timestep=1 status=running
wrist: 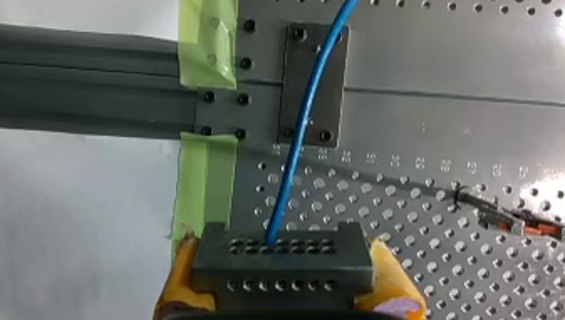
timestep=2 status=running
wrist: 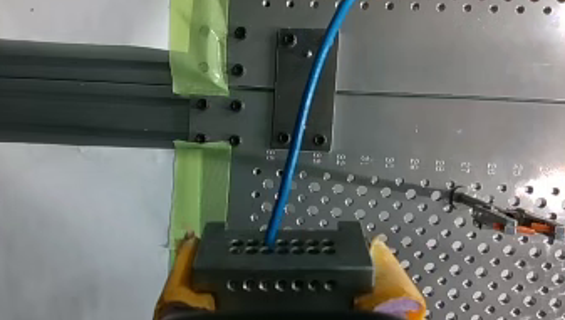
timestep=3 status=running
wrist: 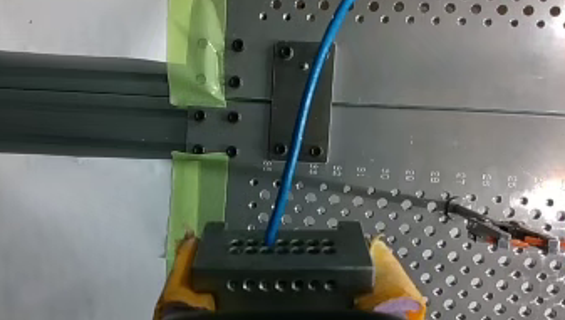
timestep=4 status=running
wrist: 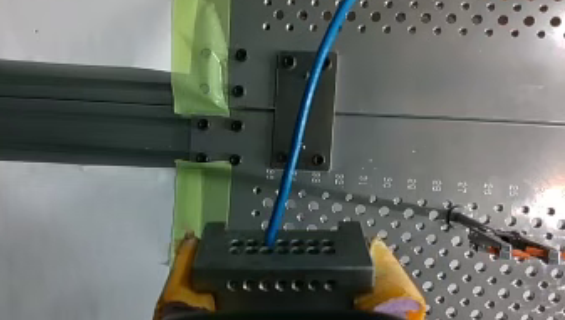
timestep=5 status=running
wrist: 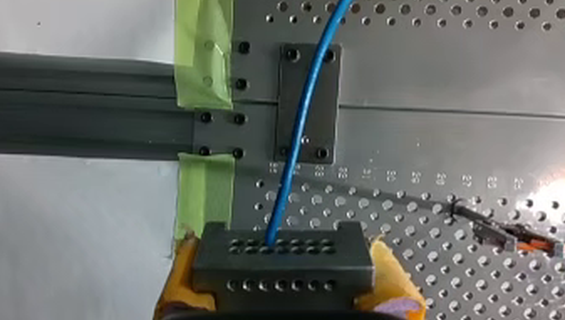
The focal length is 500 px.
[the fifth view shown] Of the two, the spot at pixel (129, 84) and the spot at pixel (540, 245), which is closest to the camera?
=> The spot at pixel (540, 245).
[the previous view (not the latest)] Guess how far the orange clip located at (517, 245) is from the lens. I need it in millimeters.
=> 284 millimetres.
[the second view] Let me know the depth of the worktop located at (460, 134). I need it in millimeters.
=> 414 millimetres.
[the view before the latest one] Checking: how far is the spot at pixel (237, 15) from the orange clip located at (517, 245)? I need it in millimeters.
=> 287 millimetres.
